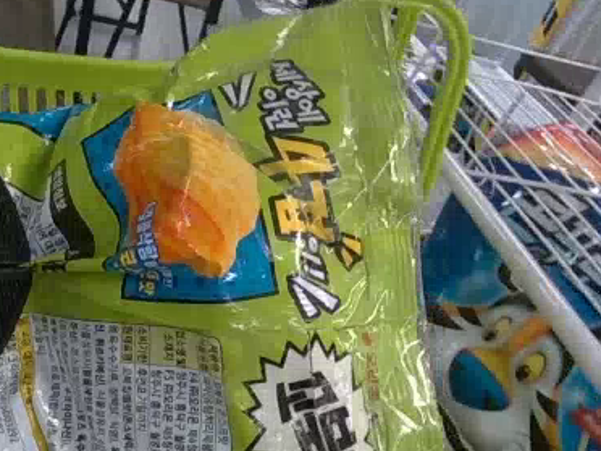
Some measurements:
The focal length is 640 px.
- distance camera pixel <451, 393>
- Roughly 48.4 centimetres
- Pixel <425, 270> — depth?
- Roughly 55.8 centimetres
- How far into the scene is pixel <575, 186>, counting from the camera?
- Roughly 49.6 centimetres
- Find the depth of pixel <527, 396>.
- Roughly 44.8 centimetres
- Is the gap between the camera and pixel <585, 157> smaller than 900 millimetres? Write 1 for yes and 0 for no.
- 1
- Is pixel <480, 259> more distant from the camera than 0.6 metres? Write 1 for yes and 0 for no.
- 0
